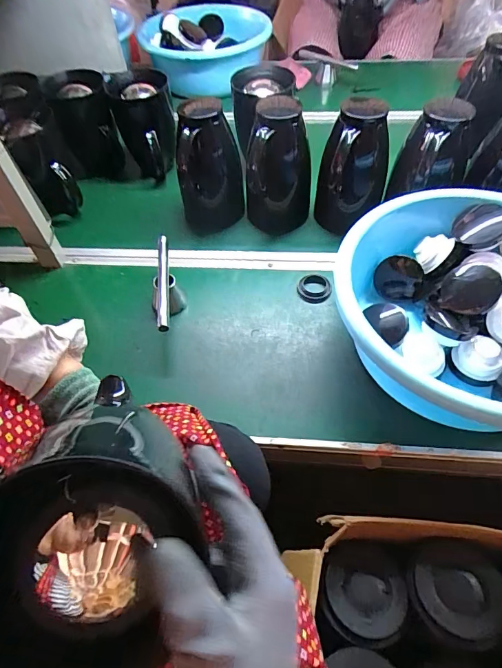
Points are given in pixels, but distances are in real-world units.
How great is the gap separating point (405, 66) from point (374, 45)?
16.0 centimetres

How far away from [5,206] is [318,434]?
0.620 m

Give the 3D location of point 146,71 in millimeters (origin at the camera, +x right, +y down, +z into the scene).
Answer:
(-200, -502, 769)

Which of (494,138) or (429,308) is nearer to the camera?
(429,308)

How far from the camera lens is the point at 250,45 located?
83.3 cm

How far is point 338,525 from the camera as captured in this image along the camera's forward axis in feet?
1.760

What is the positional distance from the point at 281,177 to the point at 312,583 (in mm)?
656

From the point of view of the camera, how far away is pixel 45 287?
72.1cm

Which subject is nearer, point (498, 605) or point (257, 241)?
point (498, 605)

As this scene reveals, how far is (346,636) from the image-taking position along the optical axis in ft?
1.652

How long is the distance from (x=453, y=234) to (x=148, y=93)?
593 millimetres

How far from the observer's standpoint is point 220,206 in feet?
2.701

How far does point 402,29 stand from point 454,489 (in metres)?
1.161

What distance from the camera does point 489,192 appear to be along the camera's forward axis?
0.600m

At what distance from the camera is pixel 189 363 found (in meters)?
0.627

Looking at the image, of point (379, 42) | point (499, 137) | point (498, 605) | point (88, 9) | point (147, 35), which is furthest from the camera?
point (379, 42)

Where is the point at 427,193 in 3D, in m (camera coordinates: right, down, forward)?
(0.269, -0.213, 0.611)

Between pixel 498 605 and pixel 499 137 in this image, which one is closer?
pixel 498 605

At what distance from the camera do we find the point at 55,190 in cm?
82.8

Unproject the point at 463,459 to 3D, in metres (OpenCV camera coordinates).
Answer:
(0.280, 0.166, 0.534)

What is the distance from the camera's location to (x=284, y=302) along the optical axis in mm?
681

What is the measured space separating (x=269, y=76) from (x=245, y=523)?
76.0 centimetres

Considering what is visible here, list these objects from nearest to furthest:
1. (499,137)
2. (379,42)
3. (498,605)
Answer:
(498,605) < (499,137) < (379,42)
